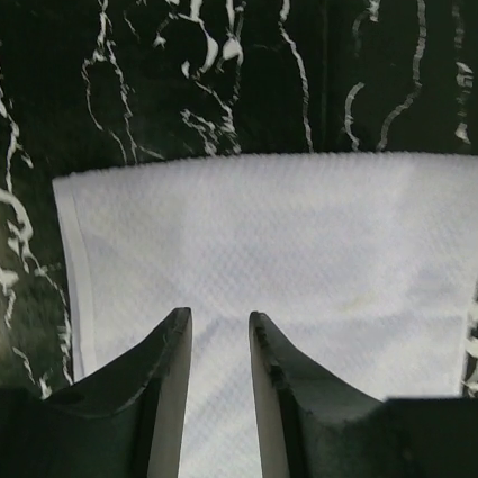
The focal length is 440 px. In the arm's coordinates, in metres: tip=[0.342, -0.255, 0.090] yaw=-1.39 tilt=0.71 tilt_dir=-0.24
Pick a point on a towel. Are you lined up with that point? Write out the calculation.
Towel: pixel (357, 250)
Going straight down, the gripper lands at: (174, 274)
Offset right in the picture ~ 0.103 m
Offset up in the picture ~ 0.007 m
Picture right, in the arm's axes = (cos(yaw), sin(yaw)) = (cos(-1.39), sin(-1.39)) = (0.180, -0.984)
Picture up, in the arm's axes = (-sin(yaw), cos(yaw)) = (0.984, 0.180)
Move = offset right * picture right + offset up * picture up = 0.103 * (0.180, -0.984) + 0.007 * (0.984, 0.180) = (0.025, -0.100) m
Target = tip + move = (0.342, -0.255) + (0.025, -0.100) = (0.367, -0.355) m
Length of the move = sqrt(0.025**2 + (-0.100)**2) = 0.103 m
Lined up (within 0.02 m)? 0.103 >= 0.02, so no
